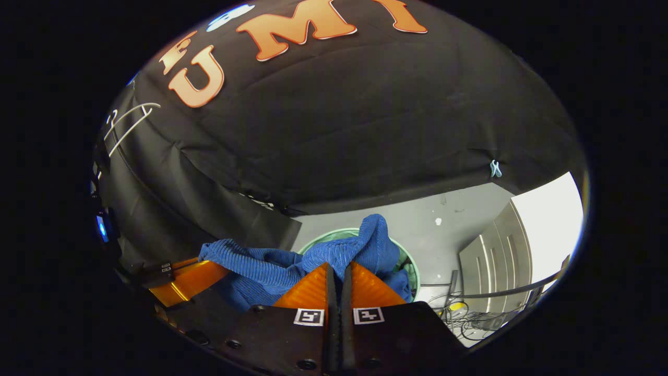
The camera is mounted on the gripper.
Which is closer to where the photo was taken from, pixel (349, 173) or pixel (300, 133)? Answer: pixel (300, 133)
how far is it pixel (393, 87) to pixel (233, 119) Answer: 67.4 cm
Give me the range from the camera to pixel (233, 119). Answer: 54.3 cm
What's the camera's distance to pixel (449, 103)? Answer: 52.6 cm
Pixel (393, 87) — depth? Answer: 50.9 cm
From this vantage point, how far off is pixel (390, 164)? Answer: 85.2 cm
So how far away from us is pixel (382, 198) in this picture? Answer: 109.8 cm
